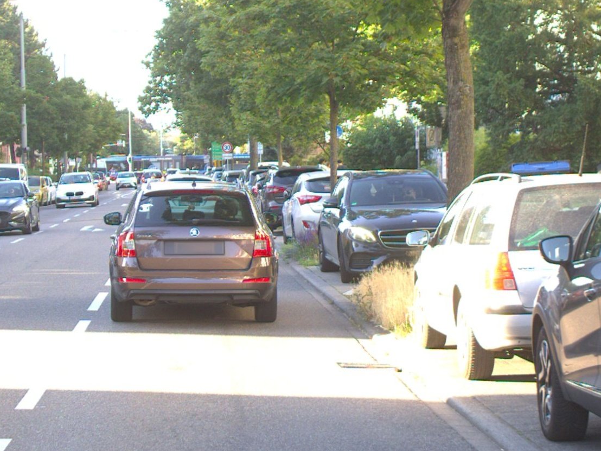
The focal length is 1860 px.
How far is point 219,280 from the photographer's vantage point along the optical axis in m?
17.9

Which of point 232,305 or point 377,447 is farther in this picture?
point 232,305

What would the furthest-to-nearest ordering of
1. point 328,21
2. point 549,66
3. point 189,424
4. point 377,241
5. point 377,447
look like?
1. point 549,66
2. point 328,21
3. point 377,241
4. point 189,424
5. point 377,447

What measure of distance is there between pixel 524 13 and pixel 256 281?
25.5m

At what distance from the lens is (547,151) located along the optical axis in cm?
4183

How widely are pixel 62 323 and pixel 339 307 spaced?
398 centimetres

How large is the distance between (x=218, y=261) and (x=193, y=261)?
24 cm

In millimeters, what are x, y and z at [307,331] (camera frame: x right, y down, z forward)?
(74, 1053, 18697)

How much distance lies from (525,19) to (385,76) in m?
10.8

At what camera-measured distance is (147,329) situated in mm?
18706

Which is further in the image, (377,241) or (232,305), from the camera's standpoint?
(377,241)

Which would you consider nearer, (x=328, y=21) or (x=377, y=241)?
(x=377, y=241)

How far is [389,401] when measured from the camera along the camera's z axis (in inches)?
504

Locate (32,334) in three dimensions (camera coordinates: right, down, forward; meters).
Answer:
(-2.60, 1.05, 17.99)

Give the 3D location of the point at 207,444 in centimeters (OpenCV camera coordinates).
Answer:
(-53, 124, 1063)

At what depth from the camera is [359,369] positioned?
15.2 meters

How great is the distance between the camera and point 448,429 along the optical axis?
447 inches

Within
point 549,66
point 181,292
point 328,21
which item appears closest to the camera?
point 181,292

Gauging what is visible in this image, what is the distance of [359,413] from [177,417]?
1.27 meters

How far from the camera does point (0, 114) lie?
62.2 m

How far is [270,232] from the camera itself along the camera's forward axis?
1809cm

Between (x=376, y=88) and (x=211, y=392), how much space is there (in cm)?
2049

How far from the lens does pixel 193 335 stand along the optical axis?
18079 mm
